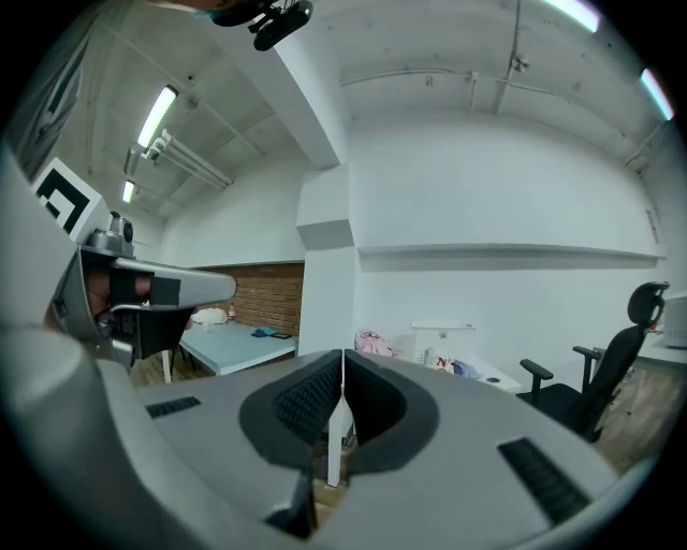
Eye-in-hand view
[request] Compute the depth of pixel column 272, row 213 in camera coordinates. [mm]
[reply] 1537
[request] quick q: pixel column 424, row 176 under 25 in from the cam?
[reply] No
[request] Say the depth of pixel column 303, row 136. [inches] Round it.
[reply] 34
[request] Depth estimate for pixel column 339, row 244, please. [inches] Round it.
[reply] 45
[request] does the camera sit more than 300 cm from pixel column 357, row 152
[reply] No
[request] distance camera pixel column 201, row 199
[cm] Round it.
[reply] 240
